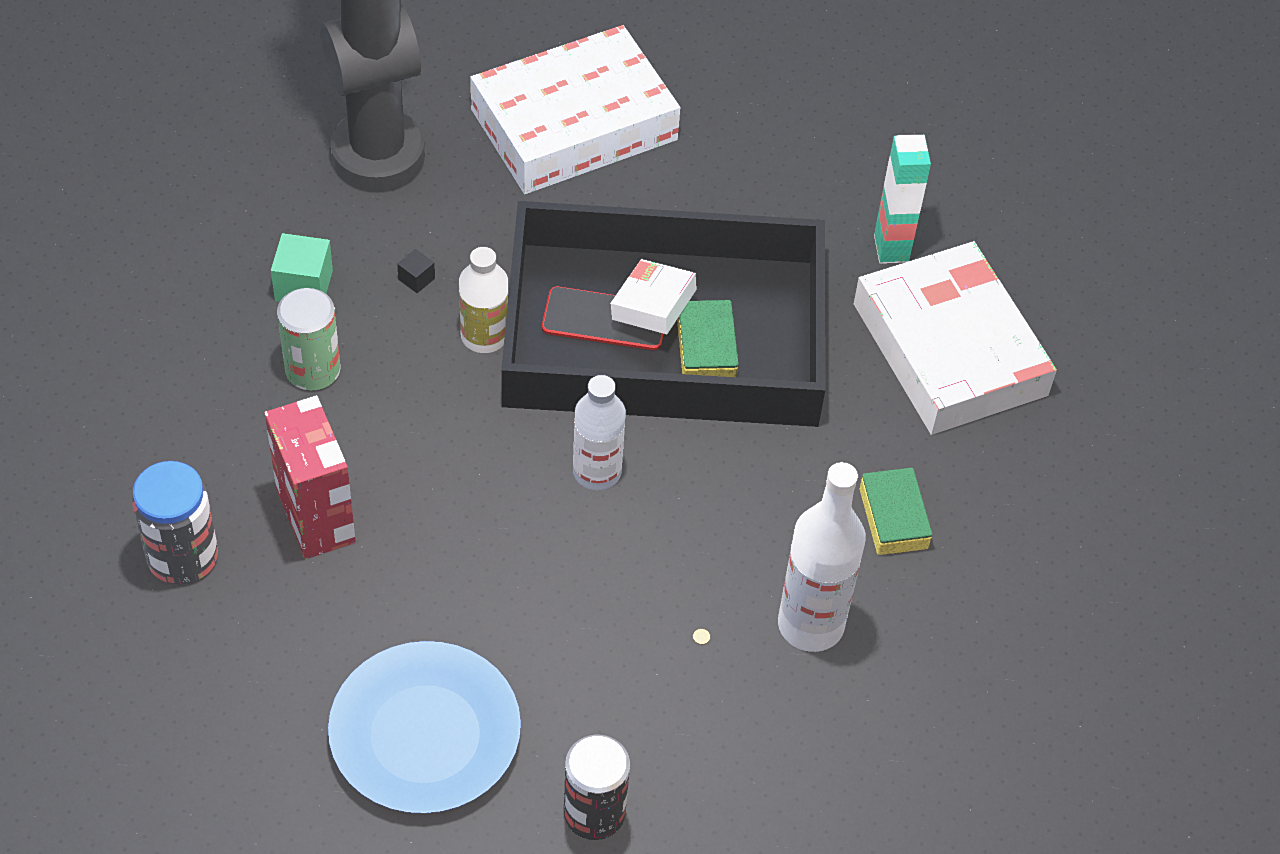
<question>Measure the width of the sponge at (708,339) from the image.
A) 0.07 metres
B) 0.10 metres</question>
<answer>A)</answer>
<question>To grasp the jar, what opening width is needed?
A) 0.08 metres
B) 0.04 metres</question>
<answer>A)</answer>
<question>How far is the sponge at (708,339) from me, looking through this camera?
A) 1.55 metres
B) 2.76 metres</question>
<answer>B)</answer>
